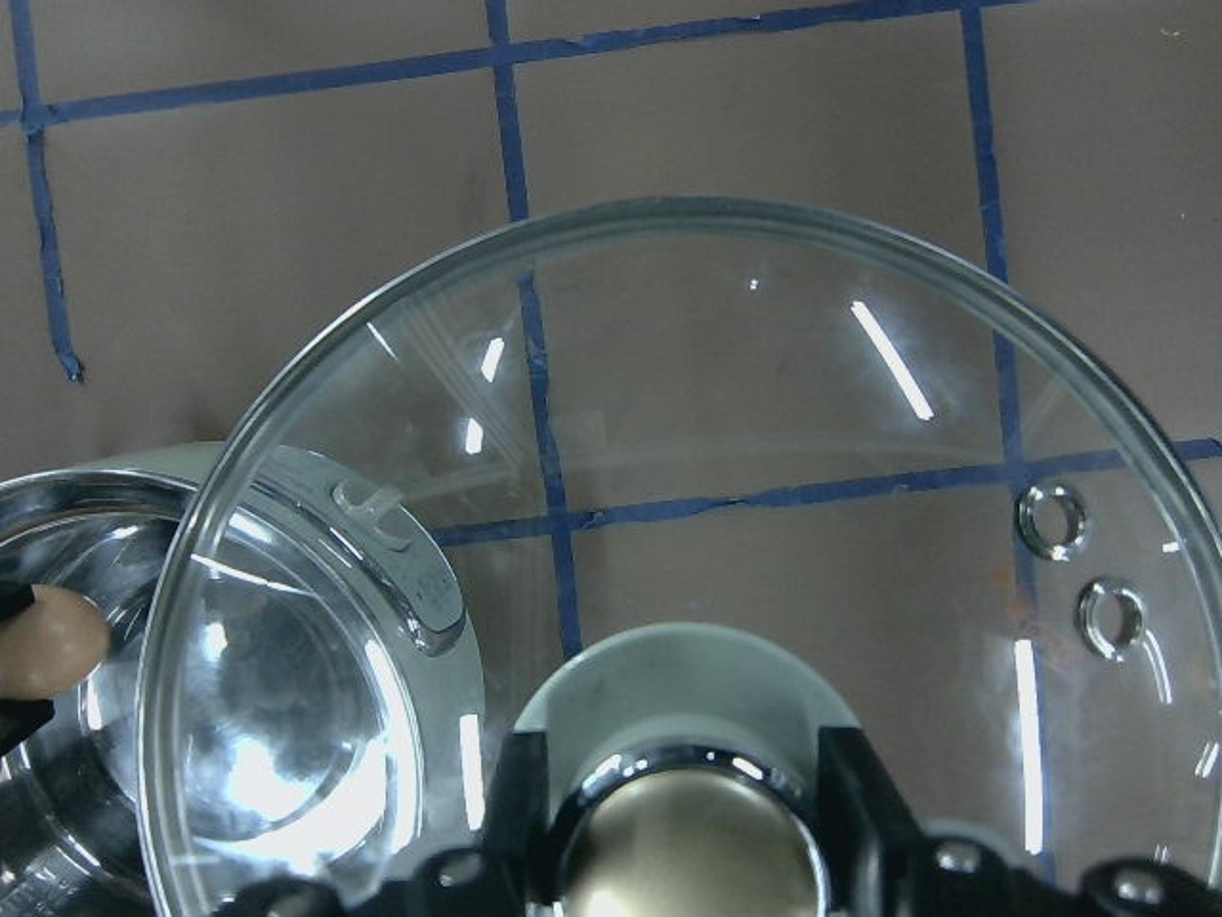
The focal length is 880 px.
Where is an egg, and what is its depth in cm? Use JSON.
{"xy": [58, 640], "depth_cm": 31.7}
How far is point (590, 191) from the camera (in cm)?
44.3
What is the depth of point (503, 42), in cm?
44.0
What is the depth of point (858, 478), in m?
0.448
